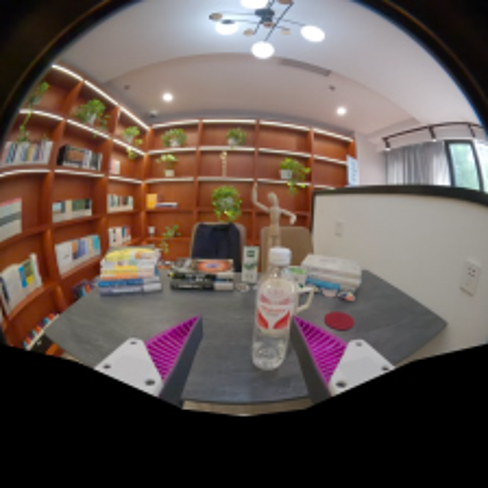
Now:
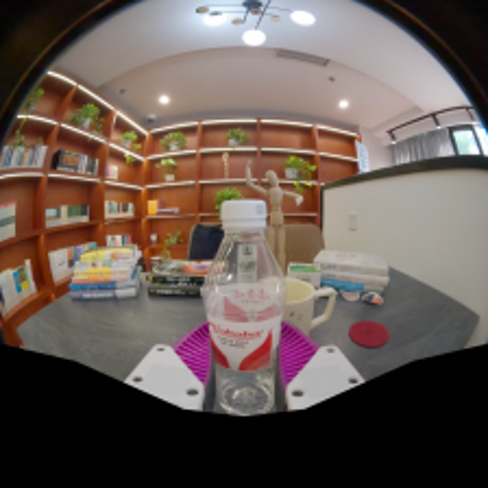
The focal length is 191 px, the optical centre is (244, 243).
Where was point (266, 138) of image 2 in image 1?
[264, 139]
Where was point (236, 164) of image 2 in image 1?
[234, 163]
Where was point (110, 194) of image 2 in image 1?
[111, 188]
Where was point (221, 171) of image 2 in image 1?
[219, 168]
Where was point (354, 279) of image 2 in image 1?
[332, 280]
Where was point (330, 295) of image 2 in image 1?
[310, 291]
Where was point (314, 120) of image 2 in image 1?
[311, 124]
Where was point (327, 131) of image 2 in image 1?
[323, 135]
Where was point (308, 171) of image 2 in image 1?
[302, 173]
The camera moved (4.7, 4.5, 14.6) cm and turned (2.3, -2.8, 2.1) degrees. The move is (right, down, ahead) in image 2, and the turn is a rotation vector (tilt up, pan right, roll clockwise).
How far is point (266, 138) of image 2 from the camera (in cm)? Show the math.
Match in image 1: (264, 139)
Lens distortion: too large to triangulate
Depth by eye: about 236.1 cm
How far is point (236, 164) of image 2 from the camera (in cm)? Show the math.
Match in image 1: (234, 163)
Lens distortion: too large to triangulate
Depth by eye: about 242.5 cm
